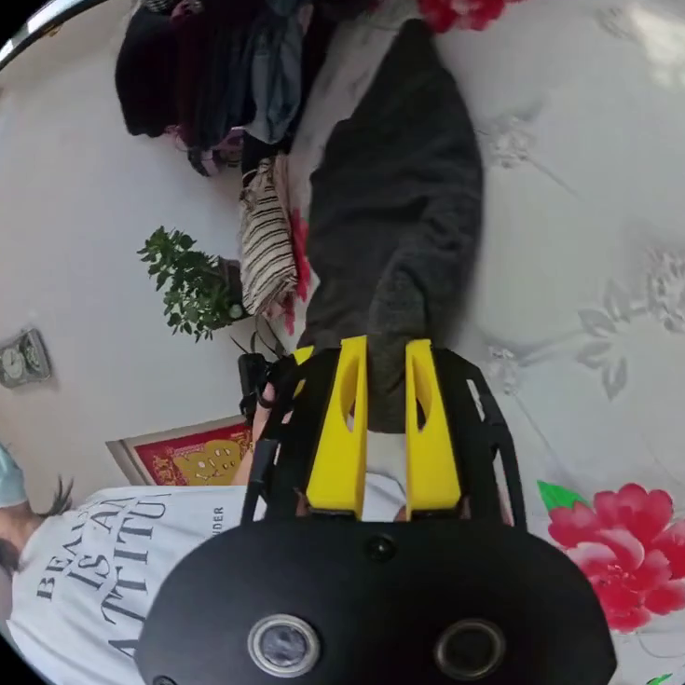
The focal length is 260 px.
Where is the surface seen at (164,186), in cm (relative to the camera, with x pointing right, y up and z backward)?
(-105.8, 89.5, -117.4)

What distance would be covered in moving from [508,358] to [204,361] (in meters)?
1.78

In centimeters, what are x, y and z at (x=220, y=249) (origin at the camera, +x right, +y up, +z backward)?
(-73.0, 54.6, -141.0)

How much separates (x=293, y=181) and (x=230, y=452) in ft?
7.04

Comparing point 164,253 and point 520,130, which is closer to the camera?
point 520,130

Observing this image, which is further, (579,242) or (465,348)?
(465,348)

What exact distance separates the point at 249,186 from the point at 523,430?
1.04 metres

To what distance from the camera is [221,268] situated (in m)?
1.04

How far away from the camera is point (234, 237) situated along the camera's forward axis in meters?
1.41

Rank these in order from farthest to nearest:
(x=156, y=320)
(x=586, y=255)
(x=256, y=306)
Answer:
(x=156, y=320)
(x=256, y=306)
(x=586, y=255)

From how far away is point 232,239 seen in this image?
1.41 metres

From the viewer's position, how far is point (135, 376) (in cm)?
142.0

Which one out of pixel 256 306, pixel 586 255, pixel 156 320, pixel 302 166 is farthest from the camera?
pixel 156 320

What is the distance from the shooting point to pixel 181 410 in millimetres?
1640

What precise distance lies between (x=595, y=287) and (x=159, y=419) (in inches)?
84.88

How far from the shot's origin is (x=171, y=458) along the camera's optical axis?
1805 millimetres

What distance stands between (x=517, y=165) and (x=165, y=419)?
2.14m

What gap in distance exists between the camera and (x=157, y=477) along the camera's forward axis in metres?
1.78

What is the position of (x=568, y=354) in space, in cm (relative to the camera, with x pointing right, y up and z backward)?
(14.9, -0.8, -13.3)

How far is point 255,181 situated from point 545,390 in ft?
3.13

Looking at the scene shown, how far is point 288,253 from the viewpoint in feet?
2.25

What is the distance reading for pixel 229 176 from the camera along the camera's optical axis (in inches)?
50.34
